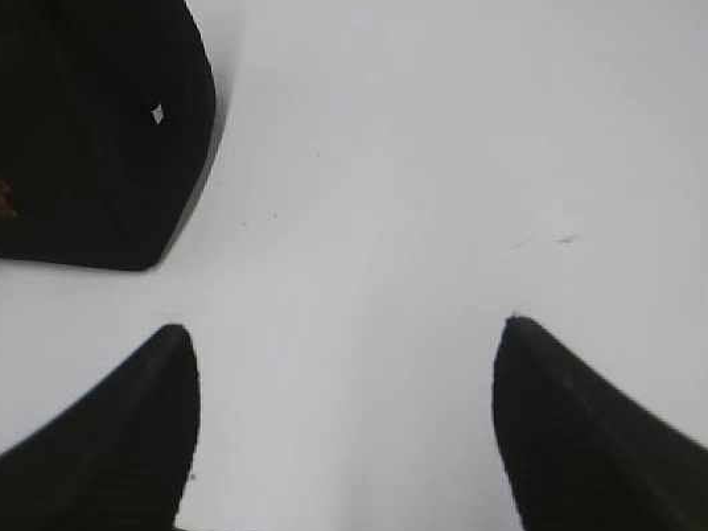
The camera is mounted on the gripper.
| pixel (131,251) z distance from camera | 0.371 m |
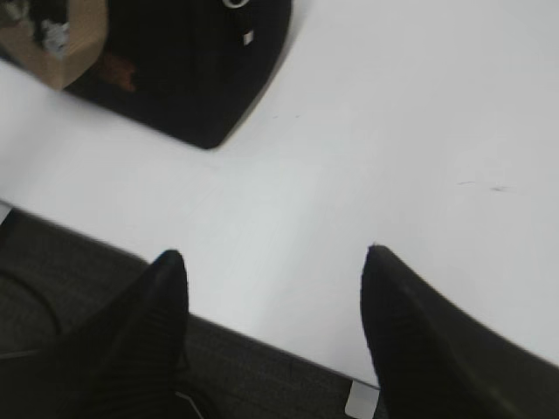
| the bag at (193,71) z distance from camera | 0.311 m |
